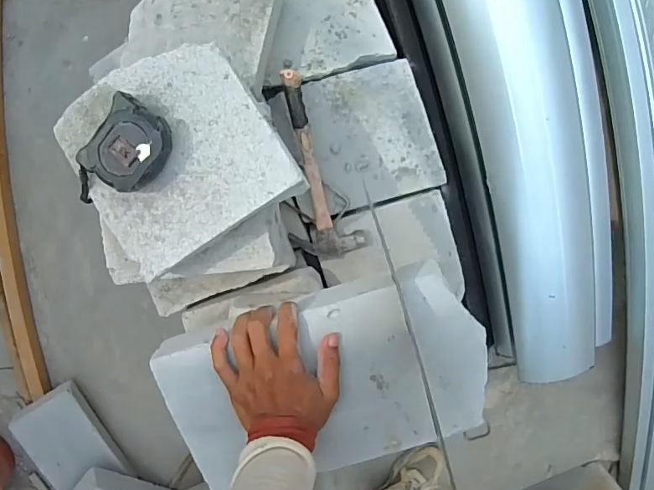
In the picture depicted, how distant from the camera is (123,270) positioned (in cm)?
60.1

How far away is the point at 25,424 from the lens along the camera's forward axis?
1.09 m

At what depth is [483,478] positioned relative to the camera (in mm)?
1223

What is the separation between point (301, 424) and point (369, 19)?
56.2 centimetres

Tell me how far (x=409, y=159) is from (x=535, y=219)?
0.25m

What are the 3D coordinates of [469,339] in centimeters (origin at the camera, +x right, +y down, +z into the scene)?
(15.9, 10.2, 55.0)

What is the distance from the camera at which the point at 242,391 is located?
52.7 cm

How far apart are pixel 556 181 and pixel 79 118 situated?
693 mm

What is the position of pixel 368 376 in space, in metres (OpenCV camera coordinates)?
(0.046, 0.145, 0.554)

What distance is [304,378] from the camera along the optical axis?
518 mm

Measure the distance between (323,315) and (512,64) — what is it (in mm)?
465

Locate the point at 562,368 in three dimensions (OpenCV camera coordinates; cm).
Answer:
(49.4, 24.4, 97.9)

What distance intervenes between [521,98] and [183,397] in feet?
2.04

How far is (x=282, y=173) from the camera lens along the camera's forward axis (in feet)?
1.69

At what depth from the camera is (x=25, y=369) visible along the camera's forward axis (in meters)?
1.14

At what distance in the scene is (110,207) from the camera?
52.1 cm

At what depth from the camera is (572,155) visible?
77.0 centimetres
